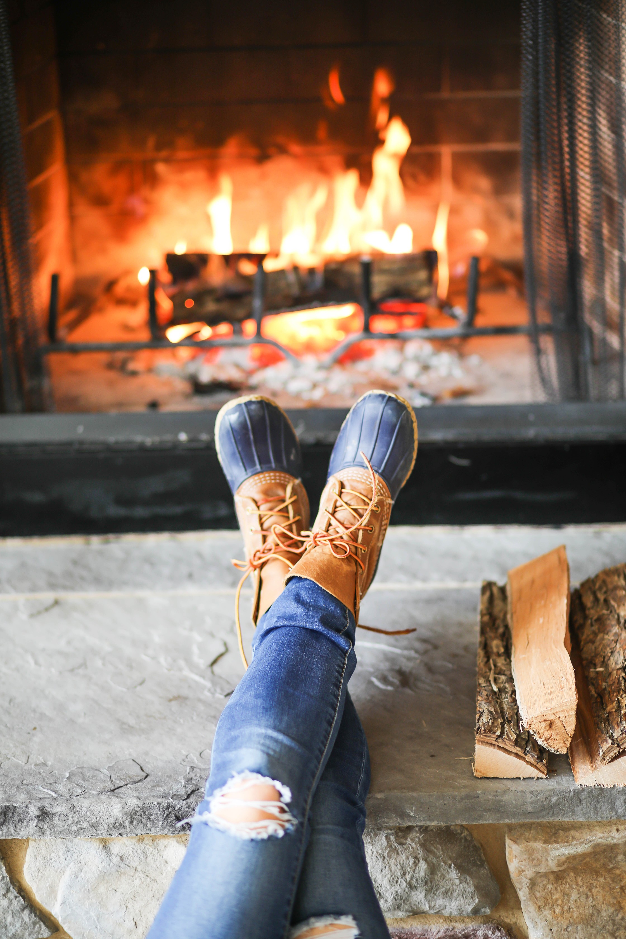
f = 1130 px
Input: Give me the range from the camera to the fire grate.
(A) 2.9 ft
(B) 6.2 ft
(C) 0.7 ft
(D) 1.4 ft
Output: B
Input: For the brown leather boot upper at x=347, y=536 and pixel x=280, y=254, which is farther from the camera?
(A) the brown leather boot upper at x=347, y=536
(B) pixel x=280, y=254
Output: B
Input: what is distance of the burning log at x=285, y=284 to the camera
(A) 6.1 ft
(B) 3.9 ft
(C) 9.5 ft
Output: A
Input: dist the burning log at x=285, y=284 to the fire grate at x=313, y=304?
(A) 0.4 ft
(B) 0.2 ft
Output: B
